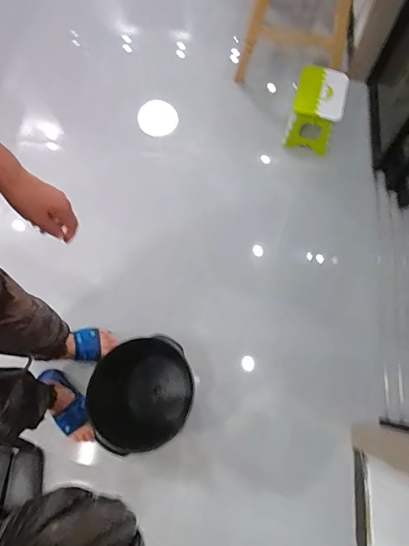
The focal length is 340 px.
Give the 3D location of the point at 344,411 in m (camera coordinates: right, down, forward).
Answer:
(0.401, 0.389, 0.986)

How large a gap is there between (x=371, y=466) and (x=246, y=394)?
1.239 ft

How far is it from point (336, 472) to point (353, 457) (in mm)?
58

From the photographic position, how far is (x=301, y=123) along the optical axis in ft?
4.08

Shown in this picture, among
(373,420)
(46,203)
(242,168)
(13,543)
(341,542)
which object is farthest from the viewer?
(242,168)

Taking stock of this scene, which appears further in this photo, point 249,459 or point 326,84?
point 326,84

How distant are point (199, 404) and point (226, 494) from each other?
239 millimetres

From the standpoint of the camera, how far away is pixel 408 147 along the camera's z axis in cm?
112.9

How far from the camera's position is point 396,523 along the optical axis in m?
0.88

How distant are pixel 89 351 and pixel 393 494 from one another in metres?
0.92

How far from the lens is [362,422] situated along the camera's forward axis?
971 millimetres

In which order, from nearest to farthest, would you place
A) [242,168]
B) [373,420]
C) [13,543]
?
[13,543] → [373,420] → [242,168]

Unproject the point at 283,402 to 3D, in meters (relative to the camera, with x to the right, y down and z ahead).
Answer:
(0.237, 0.376, 1.031)

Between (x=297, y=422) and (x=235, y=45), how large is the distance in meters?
2.56

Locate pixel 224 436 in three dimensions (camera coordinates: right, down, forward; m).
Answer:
(0.064, 0.471, 1.043)

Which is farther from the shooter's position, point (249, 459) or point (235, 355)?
point (235, 355)

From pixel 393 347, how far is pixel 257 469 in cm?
53.9

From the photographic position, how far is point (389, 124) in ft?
3.56

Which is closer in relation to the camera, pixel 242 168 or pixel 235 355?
pixel 235 355

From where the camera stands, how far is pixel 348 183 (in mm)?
1357

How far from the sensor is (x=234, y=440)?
40.64 inches

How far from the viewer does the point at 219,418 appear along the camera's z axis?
106.3cm

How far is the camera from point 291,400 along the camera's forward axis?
102.9 centimetres
